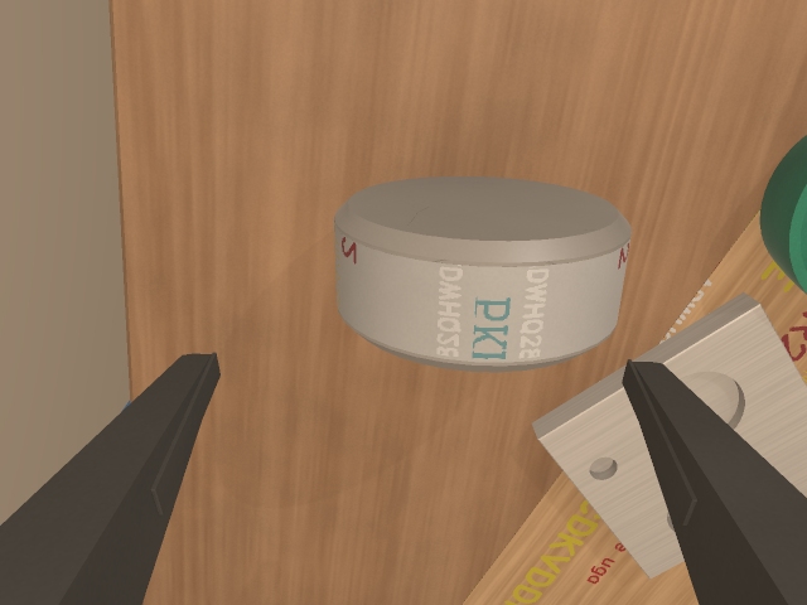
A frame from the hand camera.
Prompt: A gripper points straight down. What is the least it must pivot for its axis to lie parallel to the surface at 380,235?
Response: 30°

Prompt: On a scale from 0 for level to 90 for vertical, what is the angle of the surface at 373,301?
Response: 45°

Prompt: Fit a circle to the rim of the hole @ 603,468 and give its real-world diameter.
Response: 12 mm

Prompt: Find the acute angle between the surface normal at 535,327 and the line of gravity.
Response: 12°

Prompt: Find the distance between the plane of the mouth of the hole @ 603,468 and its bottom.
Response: 5 mm

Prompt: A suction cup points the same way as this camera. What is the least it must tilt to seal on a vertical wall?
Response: 67°

